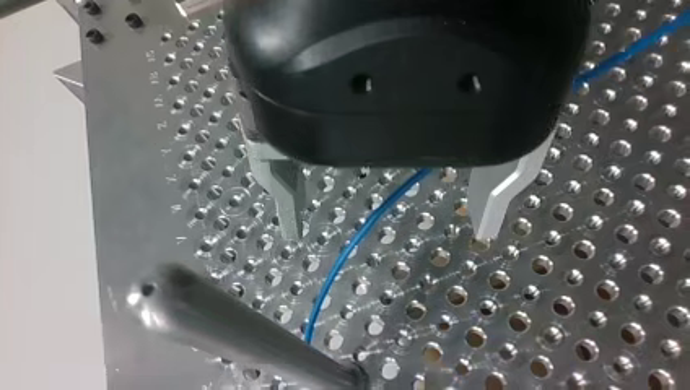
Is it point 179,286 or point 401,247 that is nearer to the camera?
point 179,286

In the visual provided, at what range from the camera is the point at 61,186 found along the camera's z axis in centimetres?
31.3

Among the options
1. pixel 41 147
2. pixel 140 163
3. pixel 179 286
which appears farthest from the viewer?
pixel 41 147

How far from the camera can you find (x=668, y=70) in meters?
0.25

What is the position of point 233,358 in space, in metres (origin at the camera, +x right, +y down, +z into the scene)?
(-0.026, 0.033, 0.110)

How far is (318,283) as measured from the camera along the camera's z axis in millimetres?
242

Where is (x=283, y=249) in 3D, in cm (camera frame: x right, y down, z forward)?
(-3.4, 2.0, 25.2)

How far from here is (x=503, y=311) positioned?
0.22 meters

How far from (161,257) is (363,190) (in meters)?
0.11

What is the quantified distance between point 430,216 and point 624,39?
143 mm

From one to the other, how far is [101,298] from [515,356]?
0.21 m

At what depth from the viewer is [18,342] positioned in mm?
265

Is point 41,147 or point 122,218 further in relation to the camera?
point 41,147

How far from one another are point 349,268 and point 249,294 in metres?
0.05

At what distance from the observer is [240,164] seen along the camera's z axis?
0.914 ft

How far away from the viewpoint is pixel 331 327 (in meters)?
0.23

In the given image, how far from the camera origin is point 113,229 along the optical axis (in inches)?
10.92

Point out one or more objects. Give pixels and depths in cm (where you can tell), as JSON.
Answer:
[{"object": "dark upright post", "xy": [244, 333], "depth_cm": 10.3}, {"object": "cable", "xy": [353, 244]}]
